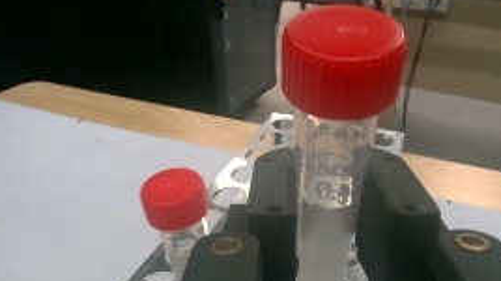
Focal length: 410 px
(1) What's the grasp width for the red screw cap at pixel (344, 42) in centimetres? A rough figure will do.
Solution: That'd be about 2 cm.
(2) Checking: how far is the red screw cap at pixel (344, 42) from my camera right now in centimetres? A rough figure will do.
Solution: Close to 6 cm.
